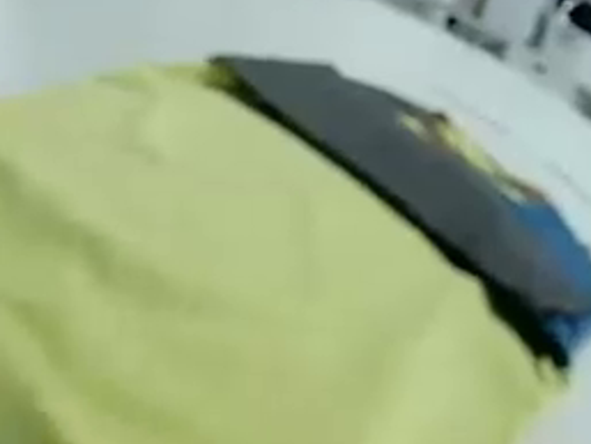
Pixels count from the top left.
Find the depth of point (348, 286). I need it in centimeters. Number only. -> 21.0
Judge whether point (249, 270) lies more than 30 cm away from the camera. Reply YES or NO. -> NO.
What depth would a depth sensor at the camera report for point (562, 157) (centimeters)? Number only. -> 54.6
